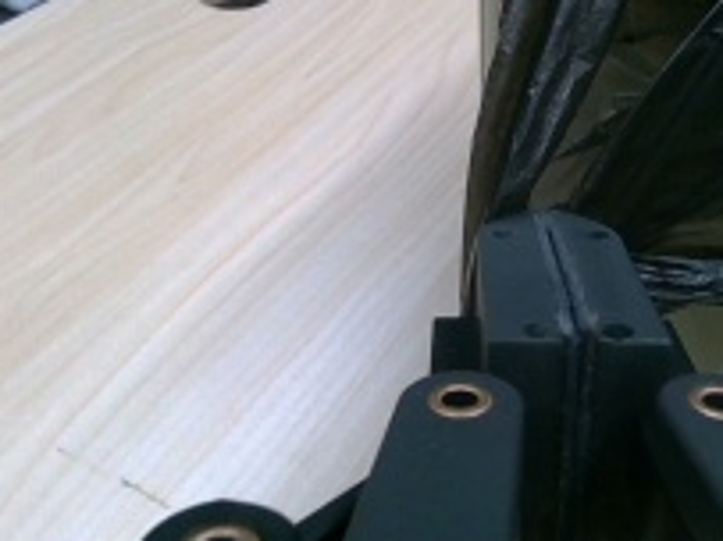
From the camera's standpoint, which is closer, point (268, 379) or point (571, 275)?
point (571, 275)

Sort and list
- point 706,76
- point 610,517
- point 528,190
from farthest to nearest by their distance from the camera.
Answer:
point 528,190
point 706,76
point 610,517

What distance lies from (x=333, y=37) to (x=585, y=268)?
39.1 centimetres

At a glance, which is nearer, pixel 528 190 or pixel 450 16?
pixel 528 190

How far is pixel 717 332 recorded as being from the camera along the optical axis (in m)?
0.140

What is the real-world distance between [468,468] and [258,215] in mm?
295

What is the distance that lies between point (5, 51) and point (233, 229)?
204 mm

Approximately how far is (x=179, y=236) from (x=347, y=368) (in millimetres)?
102

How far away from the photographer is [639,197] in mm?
118

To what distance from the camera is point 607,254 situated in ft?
0.309

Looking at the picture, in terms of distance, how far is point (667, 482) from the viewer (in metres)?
0.067

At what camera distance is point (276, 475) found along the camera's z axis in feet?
0.860

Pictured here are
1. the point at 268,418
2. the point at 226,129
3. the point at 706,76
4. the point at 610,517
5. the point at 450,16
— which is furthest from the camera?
the point at 450,16

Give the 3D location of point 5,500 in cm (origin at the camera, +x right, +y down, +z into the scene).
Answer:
(-10.9, 7.1, 26.3)

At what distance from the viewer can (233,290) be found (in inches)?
12.58

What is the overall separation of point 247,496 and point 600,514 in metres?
0.193

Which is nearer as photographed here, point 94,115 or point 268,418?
point 268,418

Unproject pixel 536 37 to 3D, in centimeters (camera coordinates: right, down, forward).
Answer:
(2.7, -3.7, 11.7)

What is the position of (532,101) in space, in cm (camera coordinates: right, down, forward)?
(2.7, -2.7, 12.0)

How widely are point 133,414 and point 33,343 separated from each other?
54 mm

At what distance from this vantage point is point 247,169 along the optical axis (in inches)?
14.65

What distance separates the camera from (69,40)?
45.8cm

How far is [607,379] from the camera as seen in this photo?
77 mm
